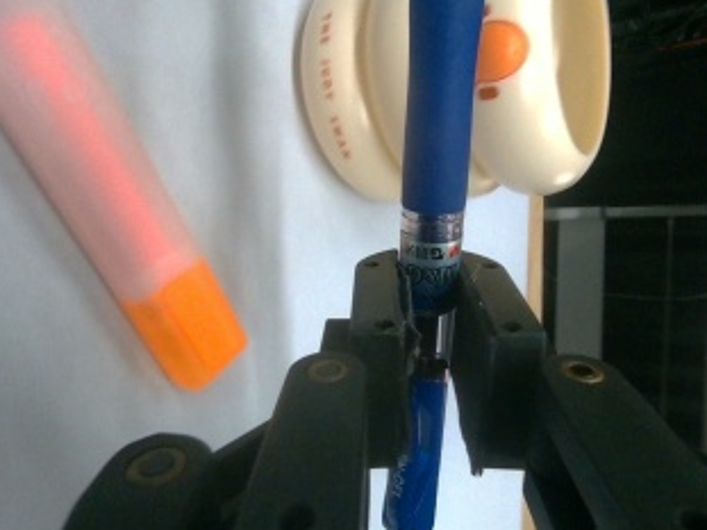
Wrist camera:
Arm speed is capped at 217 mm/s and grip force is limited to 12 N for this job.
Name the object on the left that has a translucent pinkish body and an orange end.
It looks like a highlighter pen.
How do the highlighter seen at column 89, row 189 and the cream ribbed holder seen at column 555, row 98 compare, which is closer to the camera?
Should be the highlighter.
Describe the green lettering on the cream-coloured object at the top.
The lettering on the cream-coloured object is orange-red, not green.
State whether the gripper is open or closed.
The gripper is closed around a blue pen.
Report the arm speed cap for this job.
The arm speed is capped at 217 mm/s.
